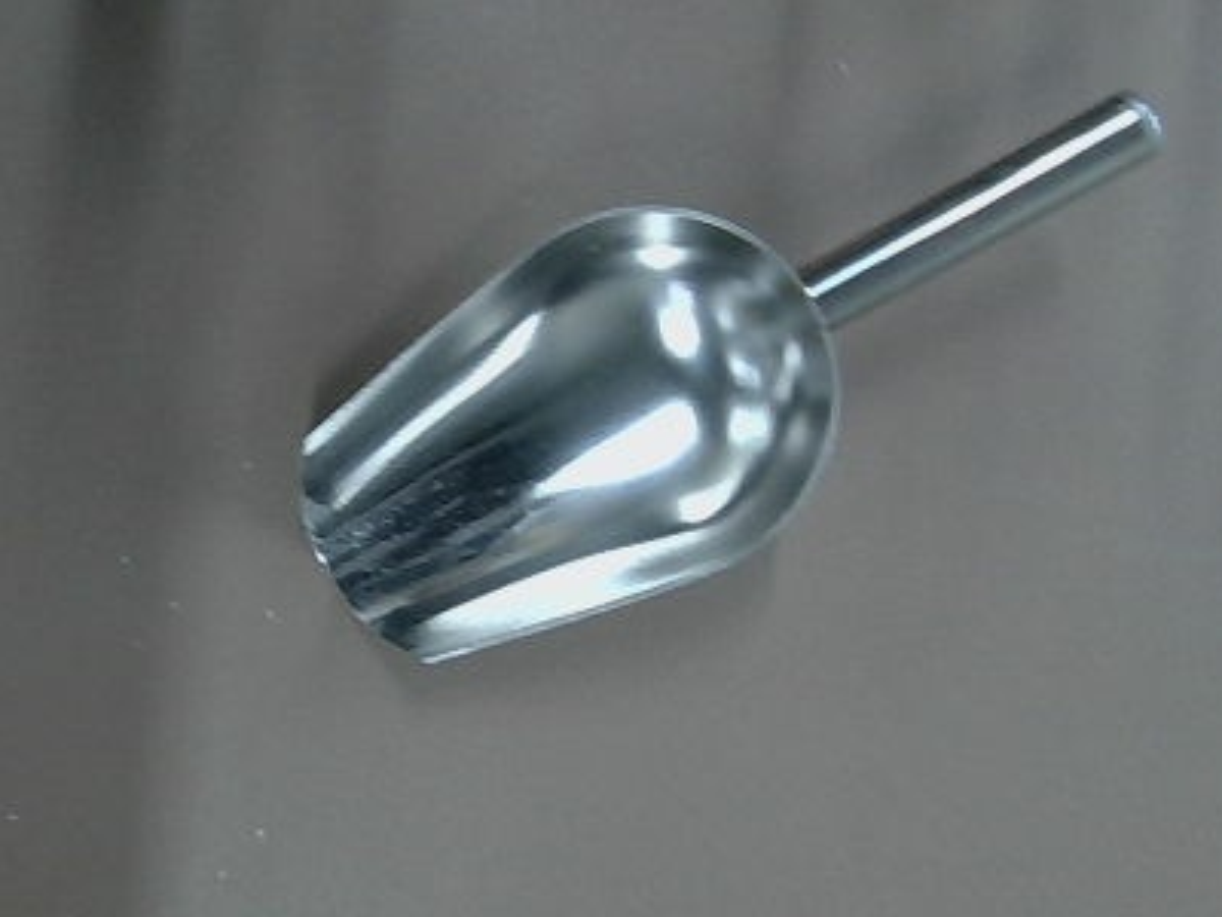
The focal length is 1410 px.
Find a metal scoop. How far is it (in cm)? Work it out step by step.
Pixel: (612, 423)
Edge pixels: (648, 208), (824, 462)
Size in pixels = sqrt((824 - 648)**2 + (462 - 208)**2) = 309 px
True size ~ 7.9 cm
Depth = focal length * true size / size in pixels = 1410 * 7.9 / 309 = 36.0 cm
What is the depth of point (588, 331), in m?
0.371
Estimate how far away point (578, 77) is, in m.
0.398
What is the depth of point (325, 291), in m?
0.398
